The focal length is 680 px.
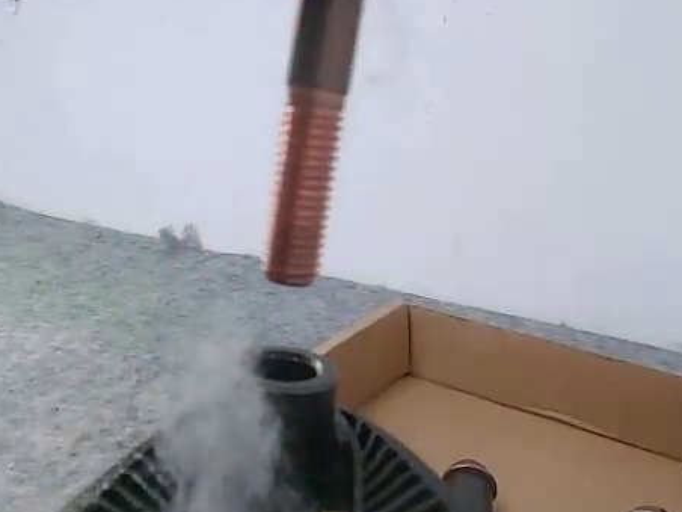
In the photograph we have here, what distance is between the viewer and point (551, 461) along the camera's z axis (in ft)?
0.93

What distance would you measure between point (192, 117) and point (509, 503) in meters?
0.36

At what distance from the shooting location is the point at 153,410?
12.03 inches

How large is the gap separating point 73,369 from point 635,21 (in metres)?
0.34

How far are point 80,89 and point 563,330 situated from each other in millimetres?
403

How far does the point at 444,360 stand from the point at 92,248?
0.31m

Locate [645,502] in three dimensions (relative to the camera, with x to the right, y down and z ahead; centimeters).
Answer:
(11.5, 9.4, 26.0)

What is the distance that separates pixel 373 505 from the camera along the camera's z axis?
0.309ft

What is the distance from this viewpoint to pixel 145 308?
413 millimetres

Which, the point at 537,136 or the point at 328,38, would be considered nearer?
the point at 328,38

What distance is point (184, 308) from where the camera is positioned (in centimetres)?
41.5

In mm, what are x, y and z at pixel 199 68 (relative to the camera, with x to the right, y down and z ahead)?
(-100, -133, 486)

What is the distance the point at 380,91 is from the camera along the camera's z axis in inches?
17.10

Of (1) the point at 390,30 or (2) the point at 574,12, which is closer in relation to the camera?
(2) the point at 574,12

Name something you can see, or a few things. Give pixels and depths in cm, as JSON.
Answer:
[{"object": "black sleeve", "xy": [293, 399], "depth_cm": 10.2}]

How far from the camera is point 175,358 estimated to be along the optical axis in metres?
0.35

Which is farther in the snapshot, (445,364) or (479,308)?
(479,308)

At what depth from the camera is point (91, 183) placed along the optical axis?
56.1cm
